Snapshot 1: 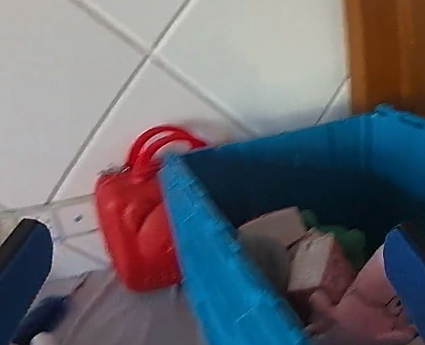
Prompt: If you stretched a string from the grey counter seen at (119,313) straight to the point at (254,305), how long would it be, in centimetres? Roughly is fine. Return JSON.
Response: {"value_cm": 50}

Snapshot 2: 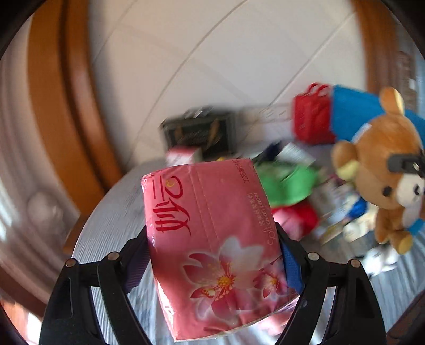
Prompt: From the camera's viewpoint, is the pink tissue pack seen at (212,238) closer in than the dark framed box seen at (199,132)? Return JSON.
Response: {"value": true}

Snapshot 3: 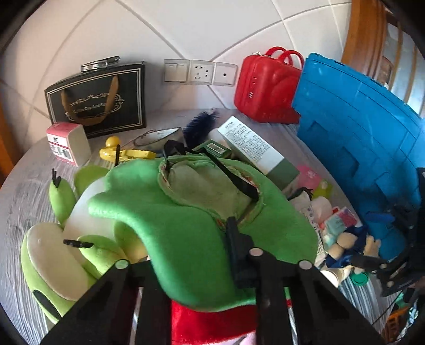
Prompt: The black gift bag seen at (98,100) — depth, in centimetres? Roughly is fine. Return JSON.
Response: {"value_cm": 28}

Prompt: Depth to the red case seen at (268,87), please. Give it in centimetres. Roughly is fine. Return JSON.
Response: {"value_cm": 41}

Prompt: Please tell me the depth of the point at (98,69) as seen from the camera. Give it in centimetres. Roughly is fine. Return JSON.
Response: {"value_cm": 24}

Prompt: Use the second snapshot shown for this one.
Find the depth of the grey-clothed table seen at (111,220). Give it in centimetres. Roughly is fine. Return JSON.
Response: {"value_cm": 44}

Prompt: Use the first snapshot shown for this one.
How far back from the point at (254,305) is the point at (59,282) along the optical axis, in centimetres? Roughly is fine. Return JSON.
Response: {"value_cm": 52}

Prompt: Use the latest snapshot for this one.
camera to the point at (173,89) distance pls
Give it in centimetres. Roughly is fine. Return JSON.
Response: {"value_cm": 45}

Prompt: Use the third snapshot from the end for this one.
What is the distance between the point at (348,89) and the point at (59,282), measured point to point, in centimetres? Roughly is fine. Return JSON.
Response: {"value_cm": 80}

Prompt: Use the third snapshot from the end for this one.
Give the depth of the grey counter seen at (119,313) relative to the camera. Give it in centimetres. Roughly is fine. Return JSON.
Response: {"value_cm": 70}

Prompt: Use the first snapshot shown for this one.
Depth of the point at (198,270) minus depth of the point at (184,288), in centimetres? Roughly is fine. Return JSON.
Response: {"value_cm": -32}

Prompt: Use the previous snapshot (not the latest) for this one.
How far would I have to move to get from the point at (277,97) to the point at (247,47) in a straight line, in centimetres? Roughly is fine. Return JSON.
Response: {"value_cm": 27}

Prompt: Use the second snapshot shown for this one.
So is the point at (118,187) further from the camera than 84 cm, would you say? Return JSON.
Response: {"value": false}

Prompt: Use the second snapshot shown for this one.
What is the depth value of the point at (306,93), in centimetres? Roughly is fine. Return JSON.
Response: {"value_cm": 58}

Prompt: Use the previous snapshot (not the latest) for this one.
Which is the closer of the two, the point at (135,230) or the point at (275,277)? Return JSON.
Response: {"value": "point at (275,277)"}

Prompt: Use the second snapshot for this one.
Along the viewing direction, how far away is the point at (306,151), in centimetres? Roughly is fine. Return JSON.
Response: {"value_cm": 61}

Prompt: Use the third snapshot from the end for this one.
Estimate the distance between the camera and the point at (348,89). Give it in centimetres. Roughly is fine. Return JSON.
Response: {"value_cm": 93}

